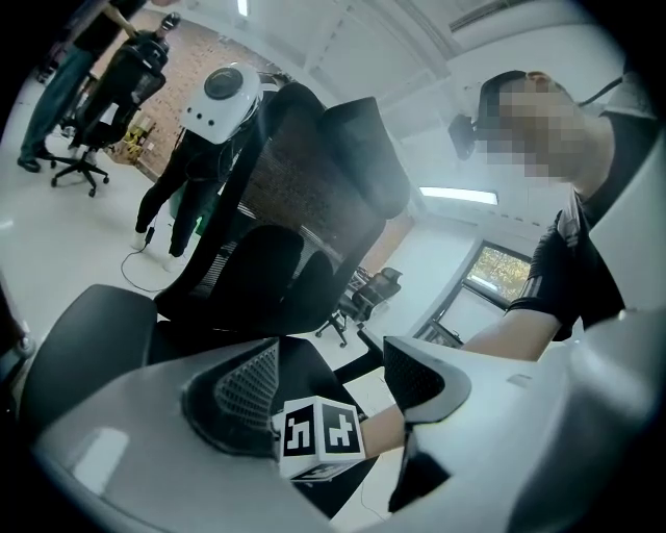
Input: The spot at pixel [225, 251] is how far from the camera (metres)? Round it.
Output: 0.27m
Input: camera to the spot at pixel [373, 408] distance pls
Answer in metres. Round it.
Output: 1.15m
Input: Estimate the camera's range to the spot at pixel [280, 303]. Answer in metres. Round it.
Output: 0.39m
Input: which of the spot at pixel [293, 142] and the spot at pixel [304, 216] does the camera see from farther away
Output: the spot at pixel [304, 216]
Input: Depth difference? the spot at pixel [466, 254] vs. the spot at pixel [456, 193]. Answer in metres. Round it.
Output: 0.43m
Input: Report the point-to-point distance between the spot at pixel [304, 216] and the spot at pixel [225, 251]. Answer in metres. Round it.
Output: 0.18m
